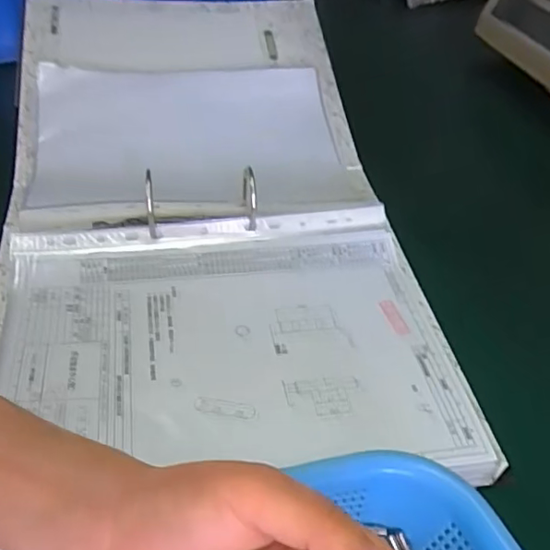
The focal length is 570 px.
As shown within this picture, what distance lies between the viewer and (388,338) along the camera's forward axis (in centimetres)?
41.0

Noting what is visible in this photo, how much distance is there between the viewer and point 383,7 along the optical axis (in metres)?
0.91

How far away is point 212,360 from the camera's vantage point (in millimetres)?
379

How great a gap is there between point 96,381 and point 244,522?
0.677 ft

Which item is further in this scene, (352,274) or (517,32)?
(517,32)

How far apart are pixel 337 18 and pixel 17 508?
2.784 ft

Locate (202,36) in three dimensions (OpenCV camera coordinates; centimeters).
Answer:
(-8.2, -26.2, 65.4)

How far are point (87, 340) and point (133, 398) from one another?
2.32 inches

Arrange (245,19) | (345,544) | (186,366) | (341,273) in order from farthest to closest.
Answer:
(245,19) → (341,273) → (186,366) → (345,544)

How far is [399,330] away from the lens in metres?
0.42

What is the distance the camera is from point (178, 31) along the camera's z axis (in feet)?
2.12

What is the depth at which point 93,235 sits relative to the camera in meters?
0.44

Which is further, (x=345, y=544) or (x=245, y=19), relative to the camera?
(x=245, y=19)

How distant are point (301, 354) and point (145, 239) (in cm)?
15.5

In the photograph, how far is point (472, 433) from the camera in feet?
1.16

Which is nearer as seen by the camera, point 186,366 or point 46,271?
point 186,366

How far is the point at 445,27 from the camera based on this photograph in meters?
0.87

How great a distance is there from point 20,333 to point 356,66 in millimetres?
674

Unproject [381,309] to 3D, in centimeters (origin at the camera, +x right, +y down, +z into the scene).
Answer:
(7.9, 2.7, 42.9)

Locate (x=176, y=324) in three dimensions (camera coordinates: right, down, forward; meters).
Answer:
(-0.071, 0.036, 0.400)

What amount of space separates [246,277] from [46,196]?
193 mm

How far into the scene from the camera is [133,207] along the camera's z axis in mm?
472

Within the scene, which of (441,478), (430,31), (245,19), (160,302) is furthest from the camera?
(430,31)
